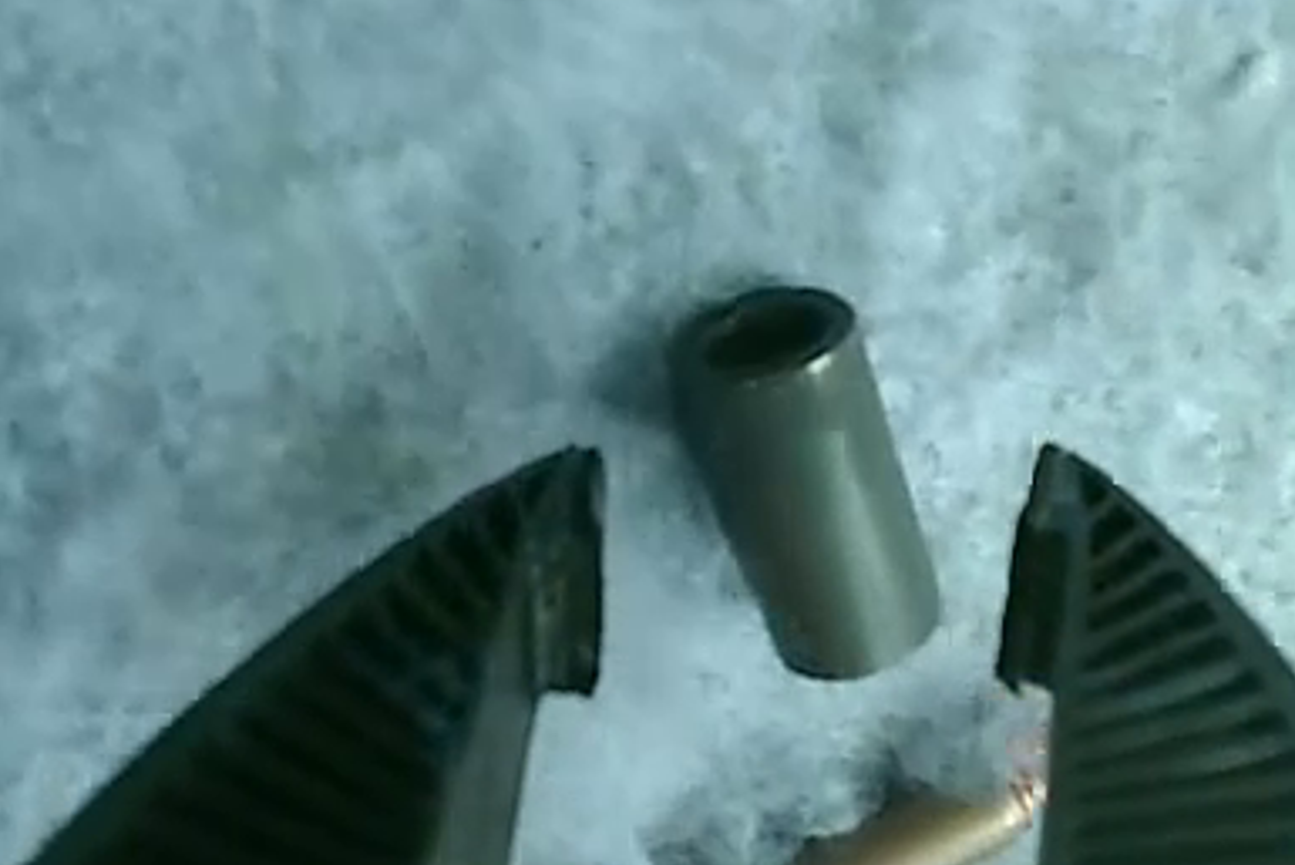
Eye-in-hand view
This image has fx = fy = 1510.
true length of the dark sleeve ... 1.5 inches
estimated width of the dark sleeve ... 0.7 inches
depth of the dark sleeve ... 5.4 inches
